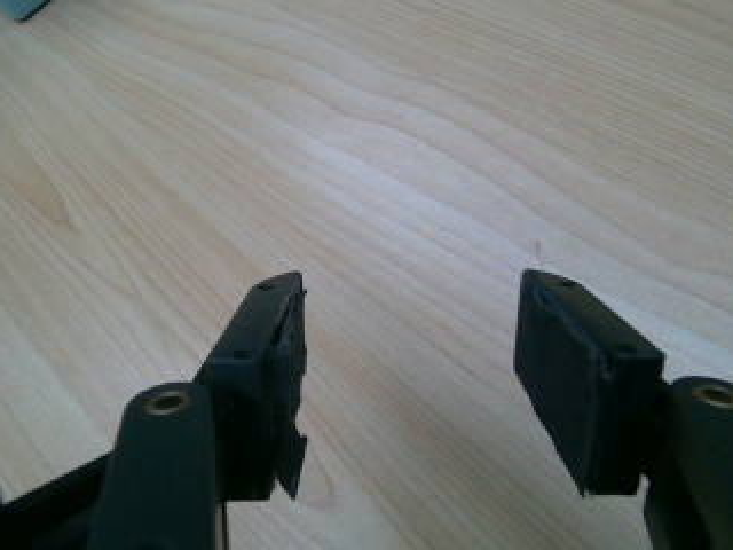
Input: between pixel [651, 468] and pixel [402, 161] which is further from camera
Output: pixel [402, 161]
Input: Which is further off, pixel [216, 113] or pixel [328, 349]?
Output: pixel [216, 113]
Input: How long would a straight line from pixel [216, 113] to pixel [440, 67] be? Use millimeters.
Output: 98
